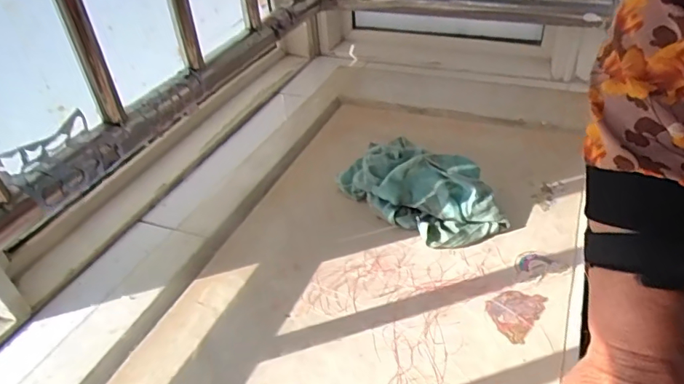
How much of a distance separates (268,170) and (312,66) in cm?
30.8

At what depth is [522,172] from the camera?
0.592 metres

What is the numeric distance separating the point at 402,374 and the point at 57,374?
28.7cm

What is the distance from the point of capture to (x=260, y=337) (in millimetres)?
436

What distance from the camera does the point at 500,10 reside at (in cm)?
67.8

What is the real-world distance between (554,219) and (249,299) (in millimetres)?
325

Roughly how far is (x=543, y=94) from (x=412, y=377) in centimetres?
49.8

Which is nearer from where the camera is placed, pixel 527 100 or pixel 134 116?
pixel 134 116

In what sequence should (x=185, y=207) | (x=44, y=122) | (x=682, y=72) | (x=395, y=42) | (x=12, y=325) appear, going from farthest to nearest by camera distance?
(x=395, y=42), (x=185, y=207), (x=44, y=122), (x=12, y=325), (x=682, y=72)

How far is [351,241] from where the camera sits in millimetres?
523

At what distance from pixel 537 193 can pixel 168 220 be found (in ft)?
1.384

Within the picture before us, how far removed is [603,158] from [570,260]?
18.8 cm

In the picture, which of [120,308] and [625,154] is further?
[120,308]

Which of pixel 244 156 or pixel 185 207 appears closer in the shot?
pixel 185 207

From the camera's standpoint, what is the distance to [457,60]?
827mm

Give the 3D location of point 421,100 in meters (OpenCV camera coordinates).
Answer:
(0.122, -0.141, 0.758)

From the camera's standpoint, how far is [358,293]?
46.5cm

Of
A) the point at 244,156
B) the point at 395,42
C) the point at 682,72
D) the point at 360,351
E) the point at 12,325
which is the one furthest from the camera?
the point at 395,42

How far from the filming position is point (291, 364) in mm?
410

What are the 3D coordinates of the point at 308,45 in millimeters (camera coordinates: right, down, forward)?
(-62, -276, 929)

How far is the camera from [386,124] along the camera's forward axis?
0.715m

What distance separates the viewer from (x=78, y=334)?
445 mm

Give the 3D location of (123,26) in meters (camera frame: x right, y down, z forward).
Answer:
(-0.277, -0.210, 0.626)
